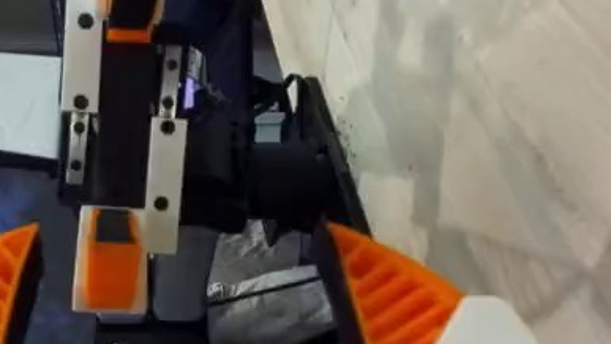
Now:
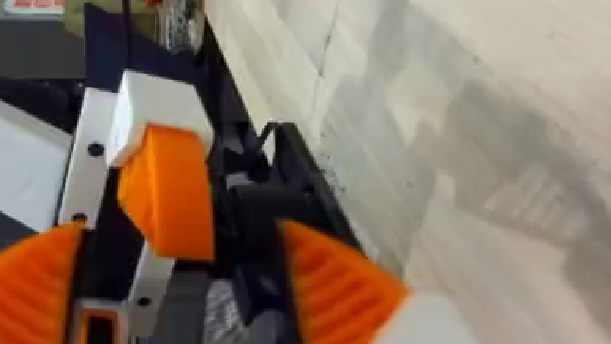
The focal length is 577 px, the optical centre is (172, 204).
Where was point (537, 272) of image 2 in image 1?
[502, 272]
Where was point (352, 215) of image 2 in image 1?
[360, 184]
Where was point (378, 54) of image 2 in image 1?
[395, 32]
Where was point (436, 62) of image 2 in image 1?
[444, 56]
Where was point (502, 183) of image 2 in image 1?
[485, 187]
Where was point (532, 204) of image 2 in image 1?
[506, 212]
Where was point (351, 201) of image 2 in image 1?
[360, 168]
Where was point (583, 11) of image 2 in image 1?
[570, 47]
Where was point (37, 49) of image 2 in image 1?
out of view
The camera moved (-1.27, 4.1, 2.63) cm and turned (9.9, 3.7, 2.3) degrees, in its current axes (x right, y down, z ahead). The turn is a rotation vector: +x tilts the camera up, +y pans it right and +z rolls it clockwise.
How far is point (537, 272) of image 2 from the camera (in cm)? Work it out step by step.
Match in image 1: (502, 272)
Lens distortion: small
Without the rotation = (502, 272) rotated by (-9.9, -3.7, -2.3) degrees = (469, 359)
Parallax in y = 359 - 272 = 87 px
Pixels from centre = 359 - 204 = 155 px
Depth = (focal length * move down - pixels from centre * move ahead) / parallax = (577 * 4.1 - 155 * 2.63) / 87 = (2365.7 - 407.65) / 87 = 1958.05 / 87 = 22.5 cm
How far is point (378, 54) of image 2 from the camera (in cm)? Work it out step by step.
Match in image 1: (395, 32)
Lens distortion: small
Without the rotation = (395, 32) rotated by (-9.9, -3.7, -2.3) degrees = (341, 131)
Parallax in y = 131 - 54 = 77 px
Pixels from centre = 131 - 204 = -73 px
Depth = (focal length * move down - pixels from centre * move ahead) / parallax = (577 * 4.1 - (-73) * 2.63) / 77 = (2365.7 - (-191.99)) / 77 = 2557.69 / 77 = 33.2 cm
